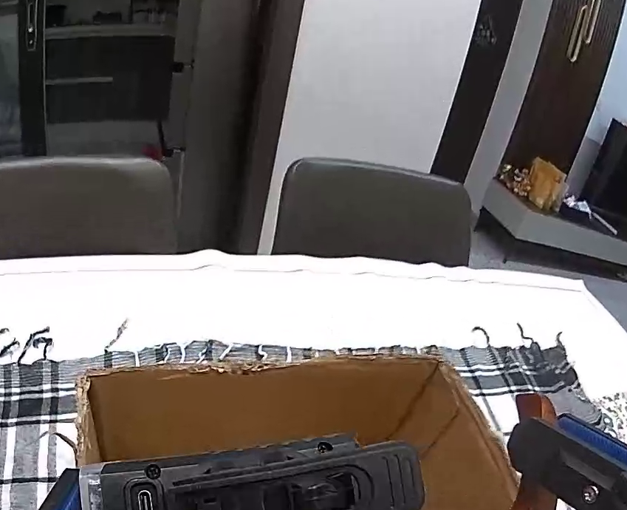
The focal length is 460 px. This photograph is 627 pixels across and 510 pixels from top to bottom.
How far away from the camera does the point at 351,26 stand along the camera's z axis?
1.283 metres

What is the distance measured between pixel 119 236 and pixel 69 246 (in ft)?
0.226

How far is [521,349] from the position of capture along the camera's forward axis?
61.0cm

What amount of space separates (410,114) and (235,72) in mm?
603

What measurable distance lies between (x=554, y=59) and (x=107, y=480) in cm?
309.4

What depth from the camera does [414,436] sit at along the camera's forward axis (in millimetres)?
319

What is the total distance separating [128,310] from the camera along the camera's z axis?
474 millimetres

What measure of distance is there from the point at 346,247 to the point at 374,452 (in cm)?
63.1

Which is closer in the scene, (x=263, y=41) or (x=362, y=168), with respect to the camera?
(x=362, y=168)

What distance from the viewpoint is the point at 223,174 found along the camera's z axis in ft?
5.520

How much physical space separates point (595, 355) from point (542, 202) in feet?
7.039

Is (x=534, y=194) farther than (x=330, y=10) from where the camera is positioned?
Yes

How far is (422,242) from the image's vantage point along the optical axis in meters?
0.782

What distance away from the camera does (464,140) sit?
311.4cm

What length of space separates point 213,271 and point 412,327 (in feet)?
0.877

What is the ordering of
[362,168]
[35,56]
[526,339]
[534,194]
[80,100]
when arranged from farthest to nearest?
1. [80,100]
2. [534,194]
3. [35,56]
4. [362,168]
5. [526,339]

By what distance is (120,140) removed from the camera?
280.8 centimetres

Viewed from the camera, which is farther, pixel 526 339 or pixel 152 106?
pixel 152 106

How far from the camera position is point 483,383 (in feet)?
1.728

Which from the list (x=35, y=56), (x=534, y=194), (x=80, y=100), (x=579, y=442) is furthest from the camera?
(x=80, y=100)

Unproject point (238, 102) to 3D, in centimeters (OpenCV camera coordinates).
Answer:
(-24.1, -54.6, 153.1)

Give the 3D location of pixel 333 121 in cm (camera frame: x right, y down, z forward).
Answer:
(7.7, -43.8, 144.9)

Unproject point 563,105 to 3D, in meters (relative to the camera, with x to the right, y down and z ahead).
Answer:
(1.678, -1.069, 2.588)
